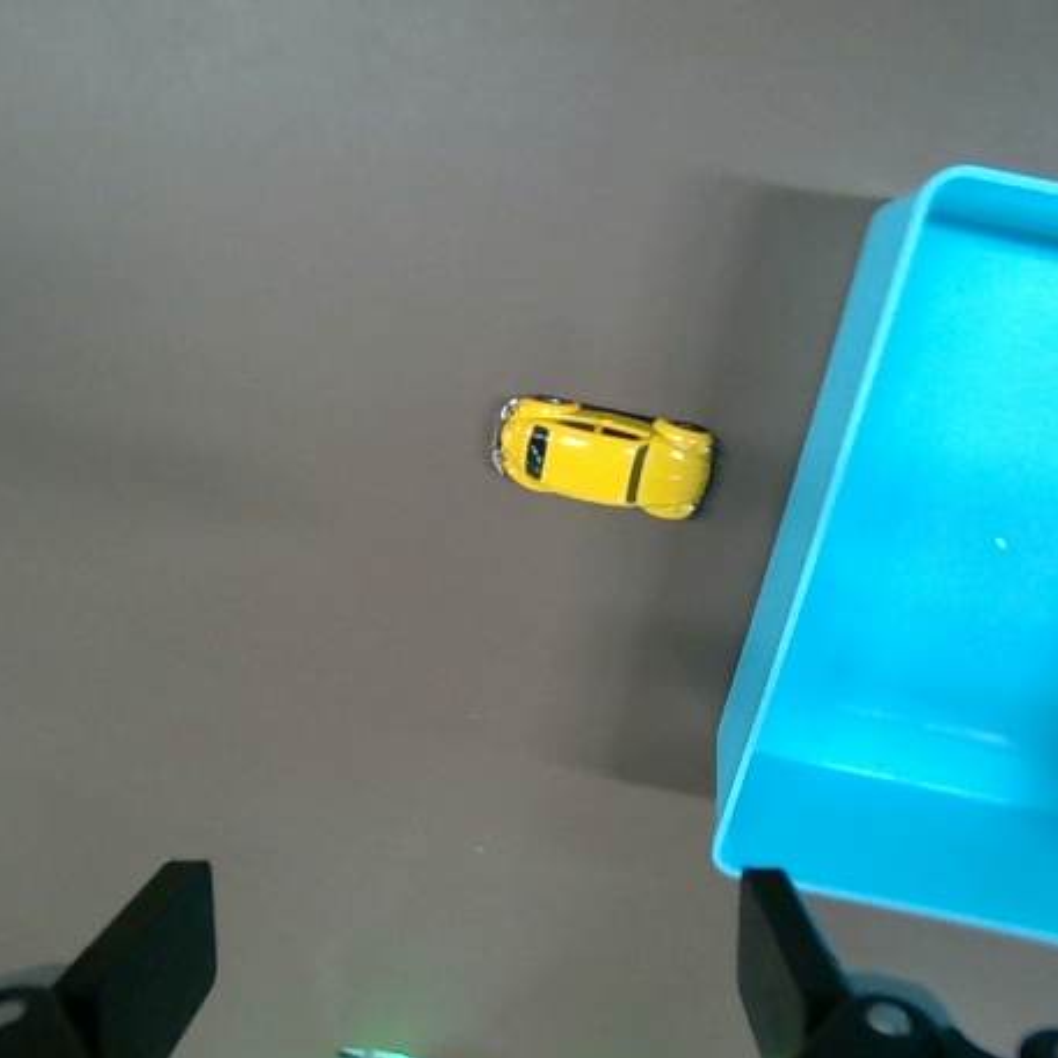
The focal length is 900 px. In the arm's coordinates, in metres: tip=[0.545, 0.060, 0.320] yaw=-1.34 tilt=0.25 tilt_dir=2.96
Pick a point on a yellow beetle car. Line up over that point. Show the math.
Yellow beetle car: at (555, 446)
Going straight down, the gripper lands at: (574, 483)
Offset right in the image ≈ -0.009 m
Offset up in the image ≈ 0.018 m
Image right, in the arm's axes = (cos(yaw), sin(yaw)) = (cos(-1.34), sin(-1.34)) = (0.229, -0.973)
Image up, in the arm's axes = (-sin(yaw), cos(yaw)) = (0.973, 0.229)
Move = offset right × image right + offset up × image up = -0.009 × (0.229, -0.973) + 0.018 × (0.973, 0.229) = (0.015, 0.013) m
New position = tip + move = (0.545, 0.060) + (0.015, 0.013) = (0.560, 0.073) m
Length of the move = √(0.015² + 0.013²) = 0.01985 m
Lined up already (within 0.02 m)? 0.01985 < 0.02, so yes
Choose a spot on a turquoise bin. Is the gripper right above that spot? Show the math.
Turquoise bin: at (1005, 708)
Going straight down, the gripper lands at: (574, 483)
Offset right in the image ≈ 0.237 m
Offset up in the image ≈ -0.135 m
Image right, in the arm's axes = (cos(yaw), sin(yaw)) = (cos(-1.34), sin(-1.34)) = (0.229, -0.973)
Image up, in the arm's axes = (-sin(yaw), cos(yaw)) = (0.973, 0.229)
Move = offset right × image right + offset up × image up = 0.237 × (0.229, -0.973) + (-0.135) × (0.973, 0.229) = (-0.077, -0.262) m
New position = tip + move = (0.545, 0.060) + (-0.077, -0.262) = (0.468, -0.202) m
Length of the move = √((-0.077)² + (-0.262)²) = 0.273 m
Lined up (within 0.02 m)? 0.273 ≥ 0.02, so no
